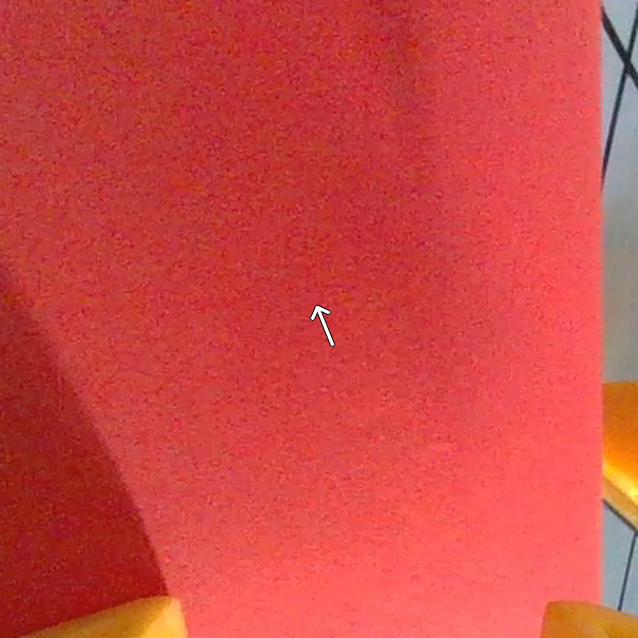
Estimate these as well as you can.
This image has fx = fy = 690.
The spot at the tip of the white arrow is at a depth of 116 millimeters.
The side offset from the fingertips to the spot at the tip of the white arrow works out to 7 millimeters to the left.
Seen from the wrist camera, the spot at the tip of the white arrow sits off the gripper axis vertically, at 32 millimeters up.
